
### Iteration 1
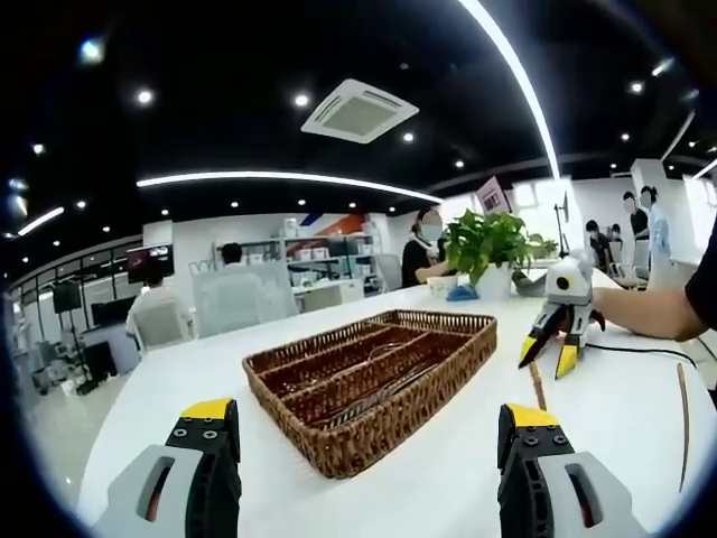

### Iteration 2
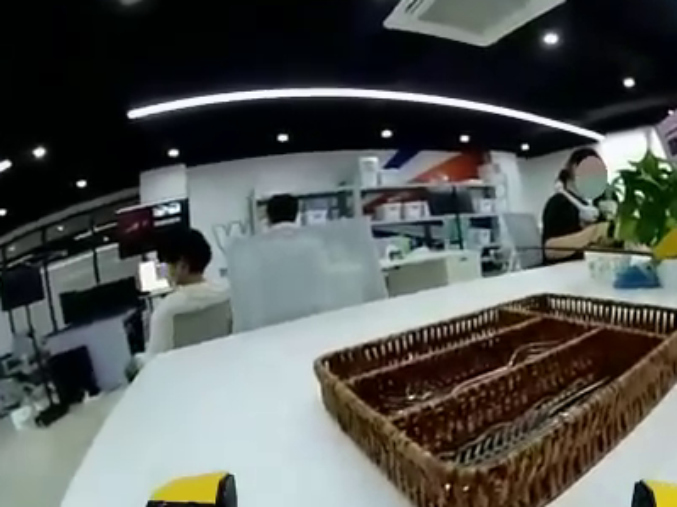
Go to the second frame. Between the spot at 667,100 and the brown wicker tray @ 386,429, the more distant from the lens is the spot at 667,100.
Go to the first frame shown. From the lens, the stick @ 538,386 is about 21.1 cm away.
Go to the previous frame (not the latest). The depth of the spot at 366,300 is 110.1 cm.
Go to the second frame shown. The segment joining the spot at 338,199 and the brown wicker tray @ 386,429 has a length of 541.9 cm.
